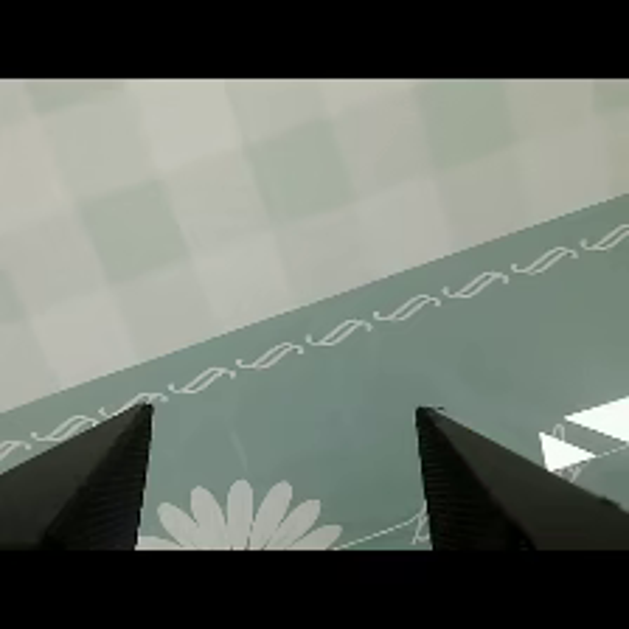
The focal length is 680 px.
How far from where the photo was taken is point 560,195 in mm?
316

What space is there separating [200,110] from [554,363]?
0.211 meters

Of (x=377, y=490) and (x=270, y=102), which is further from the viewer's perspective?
(x=377, y=490)

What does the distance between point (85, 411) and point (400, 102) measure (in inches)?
8.01

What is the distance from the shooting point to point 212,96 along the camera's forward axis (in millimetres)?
287

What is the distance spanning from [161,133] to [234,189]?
0.039 metres

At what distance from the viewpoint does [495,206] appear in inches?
12.38

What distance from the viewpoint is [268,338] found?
0.322 meters

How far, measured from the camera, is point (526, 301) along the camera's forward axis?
33.0 centimetres

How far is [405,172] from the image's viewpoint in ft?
1.001

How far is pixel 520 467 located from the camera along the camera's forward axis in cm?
9.4

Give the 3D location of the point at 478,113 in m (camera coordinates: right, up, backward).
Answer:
(0.083, 0.094, -0.301)

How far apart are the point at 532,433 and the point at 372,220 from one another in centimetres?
14.3

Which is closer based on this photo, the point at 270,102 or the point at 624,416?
the point at 270,102

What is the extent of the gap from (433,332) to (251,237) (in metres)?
0.101

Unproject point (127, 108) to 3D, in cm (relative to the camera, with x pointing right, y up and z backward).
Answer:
(-7.0, 9.2, -28.5)

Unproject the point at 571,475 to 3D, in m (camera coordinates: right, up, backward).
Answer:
(0.149, -0.081, -0.361)

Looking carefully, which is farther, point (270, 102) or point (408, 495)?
point (408, 495)

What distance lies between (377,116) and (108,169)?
120mm

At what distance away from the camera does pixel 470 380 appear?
33.9cm

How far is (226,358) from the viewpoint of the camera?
32.2 centimetres
